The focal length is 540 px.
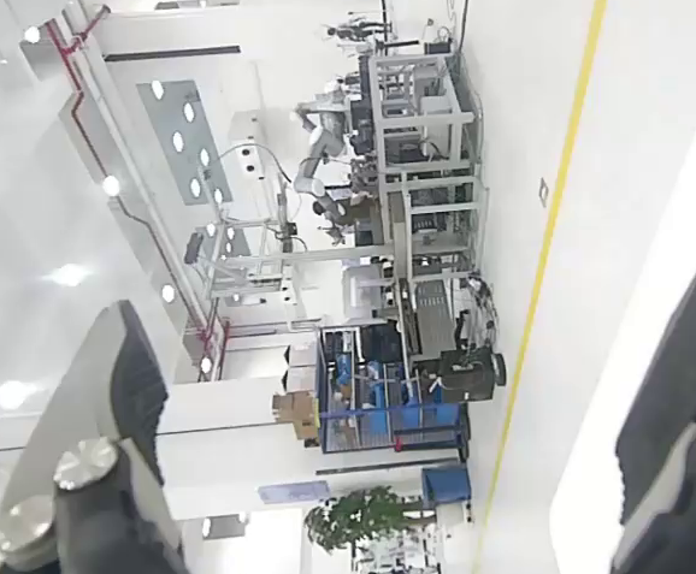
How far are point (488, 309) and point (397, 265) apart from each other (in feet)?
2.812

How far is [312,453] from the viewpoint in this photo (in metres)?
5.712

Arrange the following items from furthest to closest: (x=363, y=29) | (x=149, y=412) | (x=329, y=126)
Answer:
(x=363, y=29), (x=329, y=126), (x=149, y=412)

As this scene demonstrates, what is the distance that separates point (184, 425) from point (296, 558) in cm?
260.0

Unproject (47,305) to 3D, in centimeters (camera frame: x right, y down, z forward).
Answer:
(-323.4, 17.7, 619.4)

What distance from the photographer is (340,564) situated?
7039mm

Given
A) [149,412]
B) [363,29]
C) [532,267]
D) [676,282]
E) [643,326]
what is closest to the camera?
[149,412]

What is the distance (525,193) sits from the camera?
3060 millimetres

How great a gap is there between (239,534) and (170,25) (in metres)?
6.453

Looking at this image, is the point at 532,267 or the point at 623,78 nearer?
the point at 623,78

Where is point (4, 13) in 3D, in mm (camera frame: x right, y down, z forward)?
(-2901, -2351, 4790)

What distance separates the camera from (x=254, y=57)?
6.213m

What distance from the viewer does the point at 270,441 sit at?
5.877 meters

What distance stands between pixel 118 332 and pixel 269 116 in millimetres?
6711

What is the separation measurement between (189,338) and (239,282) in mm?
3027

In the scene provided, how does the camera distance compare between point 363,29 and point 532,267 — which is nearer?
point 532,267

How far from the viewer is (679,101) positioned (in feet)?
4.708

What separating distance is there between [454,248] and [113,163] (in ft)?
14.246

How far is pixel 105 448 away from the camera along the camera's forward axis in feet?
0.288

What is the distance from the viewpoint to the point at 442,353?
14.688 feet

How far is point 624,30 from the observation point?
1710 mm

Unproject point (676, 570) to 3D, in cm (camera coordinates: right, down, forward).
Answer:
(4.0, 3.4, 6.3)

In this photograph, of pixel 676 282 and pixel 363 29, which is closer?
pixel 676 282
